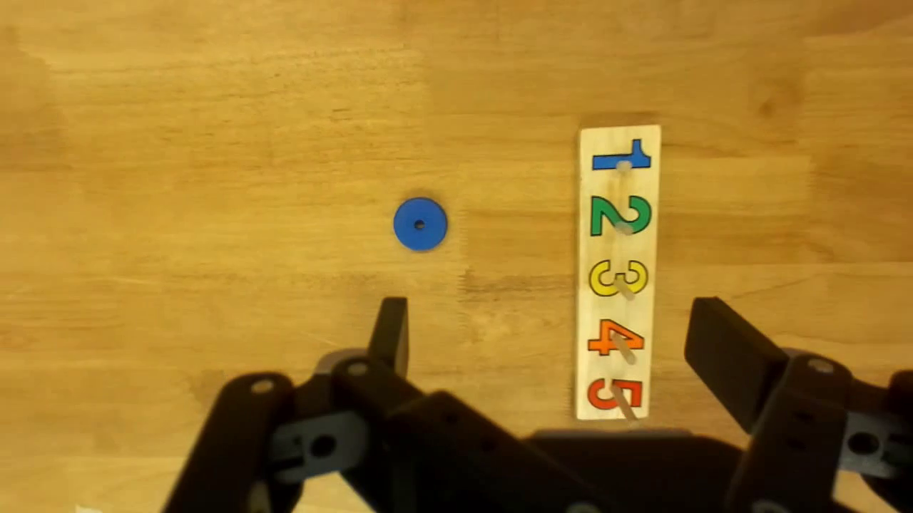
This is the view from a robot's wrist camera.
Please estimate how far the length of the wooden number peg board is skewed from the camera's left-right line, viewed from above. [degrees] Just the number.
88
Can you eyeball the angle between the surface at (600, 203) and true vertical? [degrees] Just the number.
86
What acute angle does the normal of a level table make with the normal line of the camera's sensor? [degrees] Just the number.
12
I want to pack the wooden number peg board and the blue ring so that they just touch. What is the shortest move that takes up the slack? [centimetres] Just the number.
9.4
